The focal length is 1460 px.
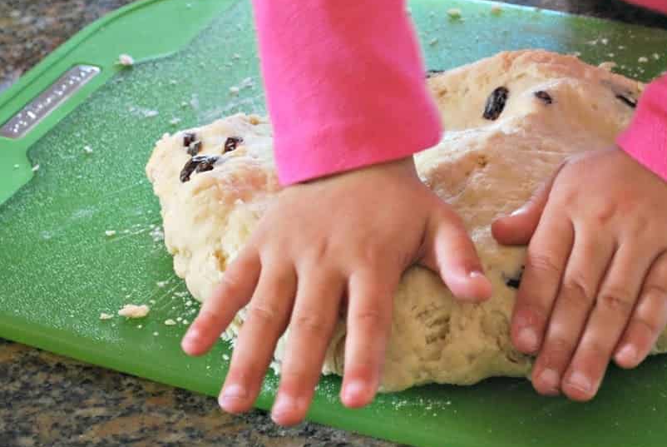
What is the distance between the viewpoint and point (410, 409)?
776 millimetres

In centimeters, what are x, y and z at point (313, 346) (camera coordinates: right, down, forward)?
(-1, 6, 75)

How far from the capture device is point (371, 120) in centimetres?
82

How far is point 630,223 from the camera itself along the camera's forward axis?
31.0 inches

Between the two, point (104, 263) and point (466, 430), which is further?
point (104, 263)

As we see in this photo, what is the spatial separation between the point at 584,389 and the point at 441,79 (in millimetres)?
331

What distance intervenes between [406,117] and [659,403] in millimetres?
212

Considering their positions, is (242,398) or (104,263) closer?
(242,398)

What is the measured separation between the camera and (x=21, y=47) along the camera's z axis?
116 cm

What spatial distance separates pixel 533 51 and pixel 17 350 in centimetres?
39

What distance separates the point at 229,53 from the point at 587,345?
0.45 metres

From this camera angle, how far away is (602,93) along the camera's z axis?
3.11ft

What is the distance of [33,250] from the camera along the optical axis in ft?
3.03

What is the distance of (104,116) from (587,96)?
1.14 feet

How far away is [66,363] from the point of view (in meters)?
0.84

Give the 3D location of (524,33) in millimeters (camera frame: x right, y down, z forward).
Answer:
(147, -146, 1109)

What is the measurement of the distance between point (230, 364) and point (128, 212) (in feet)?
0.62

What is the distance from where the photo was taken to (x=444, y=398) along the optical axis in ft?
2.57

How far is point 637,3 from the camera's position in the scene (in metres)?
1.15

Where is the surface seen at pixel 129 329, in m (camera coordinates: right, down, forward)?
(-0.12, 0.06, 0.85)
